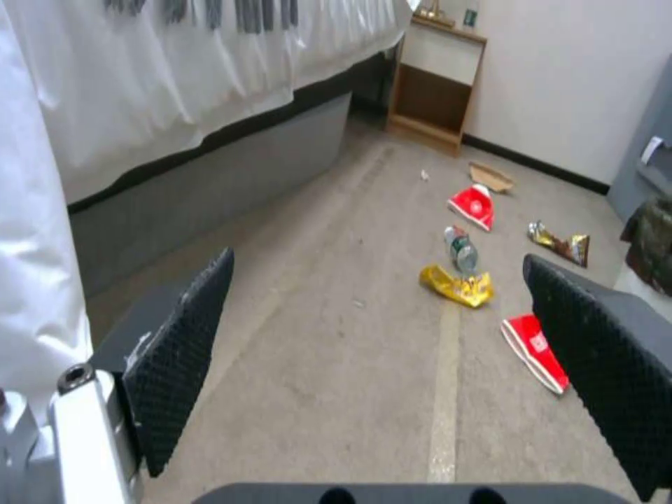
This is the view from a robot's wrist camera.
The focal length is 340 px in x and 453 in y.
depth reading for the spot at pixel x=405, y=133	70.3 in
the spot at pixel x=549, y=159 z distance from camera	73.5 in
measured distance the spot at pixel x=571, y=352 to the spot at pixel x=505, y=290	35.8 in
